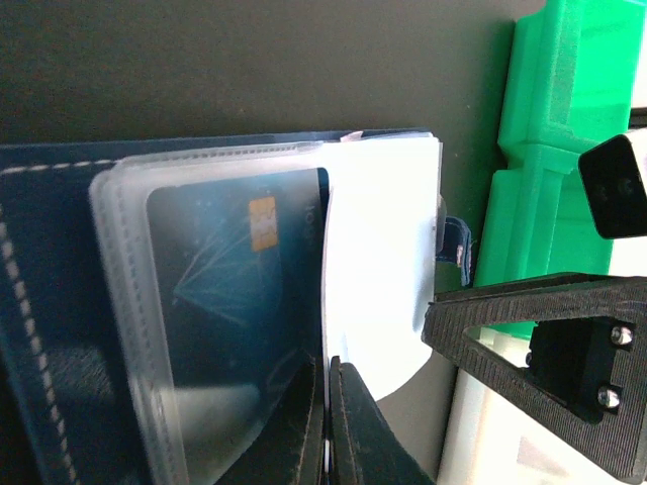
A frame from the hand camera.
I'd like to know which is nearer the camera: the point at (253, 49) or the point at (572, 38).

the point at (253, 49)

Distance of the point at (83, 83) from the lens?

around 6.4 cm

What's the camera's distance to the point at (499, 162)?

around 29.9 cm

